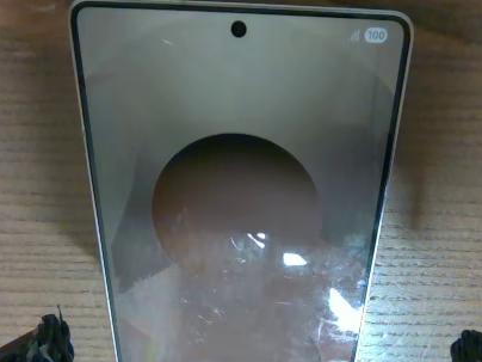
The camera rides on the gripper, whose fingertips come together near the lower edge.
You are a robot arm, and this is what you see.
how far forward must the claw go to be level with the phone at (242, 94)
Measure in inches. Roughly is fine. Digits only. 1
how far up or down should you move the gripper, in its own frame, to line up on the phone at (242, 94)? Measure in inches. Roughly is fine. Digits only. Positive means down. -2
